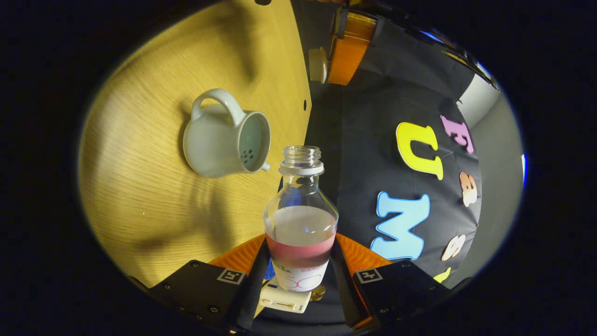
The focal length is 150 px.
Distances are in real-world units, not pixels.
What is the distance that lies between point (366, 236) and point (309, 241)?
480mm

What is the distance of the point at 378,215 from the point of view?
0.479 meters

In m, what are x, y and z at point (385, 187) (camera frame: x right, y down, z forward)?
(0.338, 0.066, 0.514)

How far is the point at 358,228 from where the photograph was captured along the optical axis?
1.562 feet

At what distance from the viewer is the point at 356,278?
2.42 inches

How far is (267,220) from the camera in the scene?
0.350 feet

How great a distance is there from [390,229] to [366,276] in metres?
0.527

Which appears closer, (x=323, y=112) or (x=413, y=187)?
(x=413, y=187)

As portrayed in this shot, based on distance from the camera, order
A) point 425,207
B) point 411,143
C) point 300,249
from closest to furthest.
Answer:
point 300,249 < point 425,207 < point 411,143

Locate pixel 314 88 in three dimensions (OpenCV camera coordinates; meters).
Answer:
(0.081, -0.512, 0.697)

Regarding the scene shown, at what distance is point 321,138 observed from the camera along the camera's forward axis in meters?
0.632

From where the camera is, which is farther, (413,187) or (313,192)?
(413,187)

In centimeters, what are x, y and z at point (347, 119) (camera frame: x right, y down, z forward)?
(22.3, -28.0, 63.6)

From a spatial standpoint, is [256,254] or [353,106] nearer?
[256,254]

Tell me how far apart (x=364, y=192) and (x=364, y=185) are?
3.3cm

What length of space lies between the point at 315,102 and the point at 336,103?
4.12 inches

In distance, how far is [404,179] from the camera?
51.3 centimetres

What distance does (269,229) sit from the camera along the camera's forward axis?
10.4 cm

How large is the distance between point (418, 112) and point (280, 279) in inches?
39.17

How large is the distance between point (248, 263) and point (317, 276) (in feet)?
0.260

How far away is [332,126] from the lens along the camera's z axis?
2.097ft

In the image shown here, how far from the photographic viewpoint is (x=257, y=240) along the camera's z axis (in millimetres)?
123

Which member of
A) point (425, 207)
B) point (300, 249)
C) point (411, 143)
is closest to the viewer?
point (300, 249)
